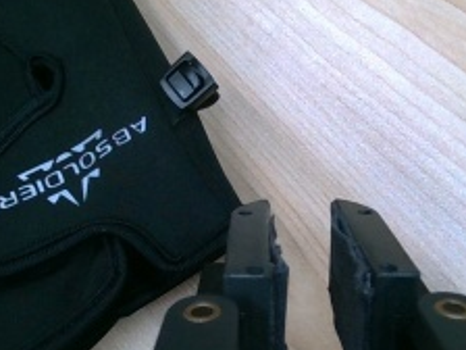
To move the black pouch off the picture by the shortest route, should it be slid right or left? Left.
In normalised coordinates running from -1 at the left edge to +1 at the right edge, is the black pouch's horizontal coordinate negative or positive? Negative.
